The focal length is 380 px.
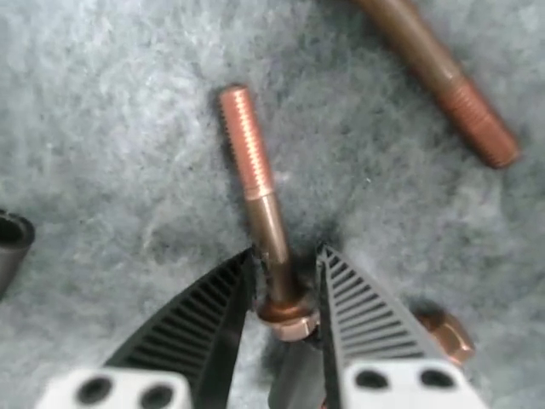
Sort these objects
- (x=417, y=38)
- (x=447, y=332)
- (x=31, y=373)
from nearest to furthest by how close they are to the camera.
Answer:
(x=417, y=38) → (x=447, y=332) → (x=31, y=373)

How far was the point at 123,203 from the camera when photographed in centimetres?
11.9

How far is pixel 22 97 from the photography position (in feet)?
0.365

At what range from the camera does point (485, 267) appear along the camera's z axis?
4.62 inches

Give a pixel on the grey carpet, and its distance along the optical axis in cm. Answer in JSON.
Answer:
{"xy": [103, 128], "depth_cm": 11.2}

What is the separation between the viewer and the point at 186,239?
0.399ft

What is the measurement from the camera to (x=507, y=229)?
0.371 ft

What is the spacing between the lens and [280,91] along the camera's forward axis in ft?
0.346

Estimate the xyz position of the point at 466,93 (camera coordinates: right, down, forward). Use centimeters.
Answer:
(4.9, -2.8, 9.7)

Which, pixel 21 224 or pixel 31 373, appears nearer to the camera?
pixel 21 224

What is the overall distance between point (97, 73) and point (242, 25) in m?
0.043

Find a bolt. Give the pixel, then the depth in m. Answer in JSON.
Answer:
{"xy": [256, 170], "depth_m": 0.106}

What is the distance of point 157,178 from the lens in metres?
0.116

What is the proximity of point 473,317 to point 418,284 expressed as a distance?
22mm

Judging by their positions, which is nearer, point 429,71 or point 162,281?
point 429,71

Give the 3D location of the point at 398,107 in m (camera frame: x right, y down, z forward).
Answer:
(0.034, -0.026, 0.105)

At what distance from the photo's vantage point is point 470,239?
0.377 ft

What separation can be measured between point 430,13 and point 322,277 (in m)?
0.075

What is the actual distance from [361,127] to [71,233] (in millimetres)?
96
